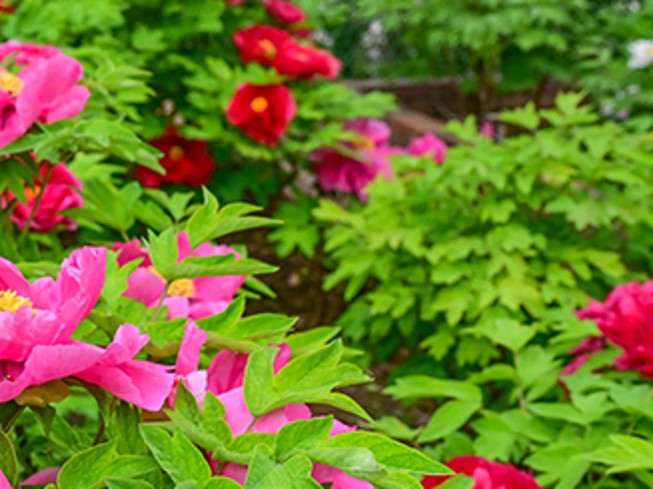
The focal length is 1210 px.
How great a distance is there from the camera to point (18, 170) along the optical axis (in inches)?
43.1

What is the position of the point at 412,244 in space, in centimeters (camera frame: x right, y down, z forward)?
(15, 0, 225)

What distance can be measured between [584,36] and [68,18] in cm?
260

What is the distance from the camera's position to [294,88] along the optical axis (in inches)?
108

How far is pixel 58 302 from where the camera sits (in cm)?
76

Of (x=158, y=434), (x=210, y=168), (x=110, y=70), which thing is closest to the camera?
(x=158, y=434)

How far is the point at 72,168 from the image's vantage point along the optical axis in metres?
1.20

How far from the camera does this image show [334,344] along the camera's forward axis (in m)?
0.87

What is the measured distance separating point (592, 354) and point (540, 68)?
270 cm

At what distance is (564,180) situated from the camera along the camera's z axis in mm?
2233

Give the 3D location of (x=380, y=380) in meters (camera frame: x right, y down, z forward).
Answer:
(0.11, 0.29, 2.63)

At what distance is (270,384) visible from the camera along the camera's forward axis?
32.2 inches

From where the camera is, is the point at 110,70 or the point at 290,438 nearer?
the point at 290,438

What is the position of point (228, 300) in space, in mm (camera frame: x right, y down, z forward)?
(-85, 48, 1047)

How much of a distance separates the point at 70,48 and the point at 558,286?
3.09ft

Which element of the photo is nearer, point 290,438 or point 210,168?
point 290,438

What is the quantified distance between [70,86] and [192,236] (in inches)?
8.4

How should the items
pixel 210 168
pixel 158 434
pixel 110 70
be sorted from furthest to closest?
pixel 210 168
pixel 110 70
pixel 158 434

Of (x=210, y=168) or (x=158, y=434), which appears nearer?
(x=158, y=434)

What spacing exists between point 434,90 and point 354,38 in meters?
1.26

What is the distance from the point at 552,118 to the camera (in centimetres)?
233

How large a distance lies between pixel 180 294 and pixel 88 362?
0.80ft

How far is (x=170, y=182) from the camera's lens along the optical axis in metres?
2.65
